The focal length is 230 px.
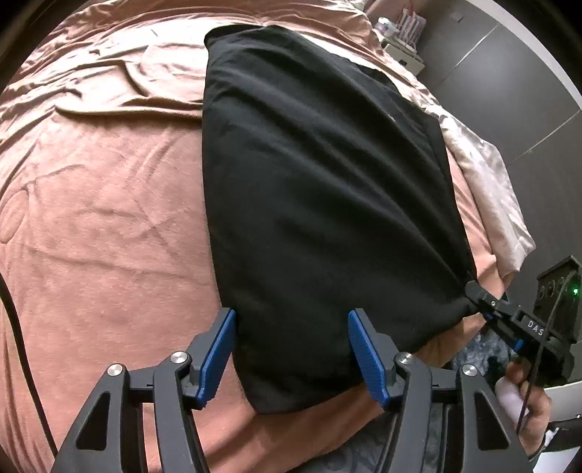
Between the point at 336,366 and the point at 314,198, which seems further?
the point at 314,198

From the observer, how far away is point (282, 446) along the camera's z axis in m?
0.105

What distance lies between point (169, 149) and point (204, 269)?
10.7cm

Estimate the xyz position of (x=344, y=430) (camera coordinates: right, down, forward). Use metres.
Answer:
(0.040, 0.141, 0.121)

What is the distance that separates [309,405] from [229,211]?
0.121 metres

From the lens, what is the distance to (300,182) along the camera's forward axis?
133mm

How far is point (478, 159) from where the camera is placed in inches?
14.52

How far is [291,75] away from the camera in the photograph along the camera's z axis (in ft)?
0.549

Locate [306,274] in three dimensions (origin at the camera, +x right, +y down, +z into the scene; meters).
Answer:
(0.008, 0.020, 0.122)

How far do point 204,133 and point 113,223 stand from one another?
0.092 meters

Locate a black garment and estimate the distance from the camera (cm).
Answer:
(318, 179), 13.4 cm

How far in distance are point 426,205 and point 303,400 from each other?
0.158 m

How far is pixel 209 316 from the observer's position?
0.423 ft

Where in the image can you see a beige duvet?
[487, 187]

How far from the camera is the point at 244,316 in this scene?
117 mm

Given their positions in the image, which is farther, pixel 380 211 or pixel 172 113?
pixel 172 113

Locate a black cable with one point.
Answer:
(14, 319)

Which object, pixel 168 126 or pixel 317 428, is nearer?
pixel 317 428

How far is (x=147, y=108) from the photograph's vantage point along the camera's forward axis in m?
0.166

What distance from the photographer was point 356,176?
142mm

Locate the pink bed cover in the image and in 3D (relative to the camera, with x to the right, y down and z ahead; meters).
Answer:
(101, 217), at (-0.136, -0.017, 0.124)
